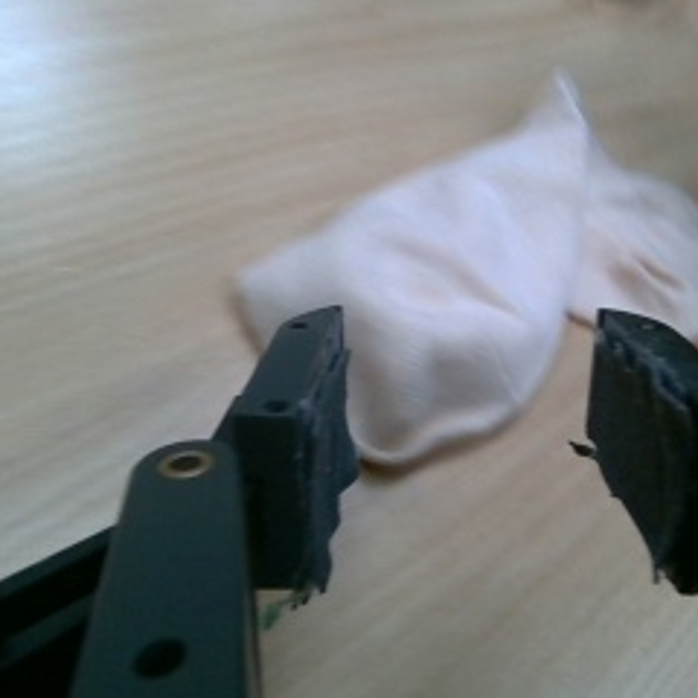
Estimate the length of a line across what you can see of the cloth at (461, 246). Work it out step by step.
Physical span ≈ 5.9 cm
Endpoints: (416, 173), (543, 378)
Apparent span = sqrt((543 - 416)^2 + (378 - 173)^2) = 241 px
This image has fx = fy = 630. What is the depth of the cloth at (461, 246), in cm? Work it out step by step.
Distance from the camera = focal length * physical span / apparent span = 630 * 5.9 / 241 = 15.4 cm
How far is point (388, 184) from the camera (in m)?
0.182
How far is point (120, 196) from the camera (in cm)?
14.7
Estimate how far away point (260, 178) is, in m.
0.166
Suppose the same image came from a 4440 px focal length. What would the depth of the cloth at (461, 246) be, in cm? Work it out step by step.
Distance from the camera = focal length * physical span / apparent span = 4440 * 5.9 / 241 = 108.7 cm
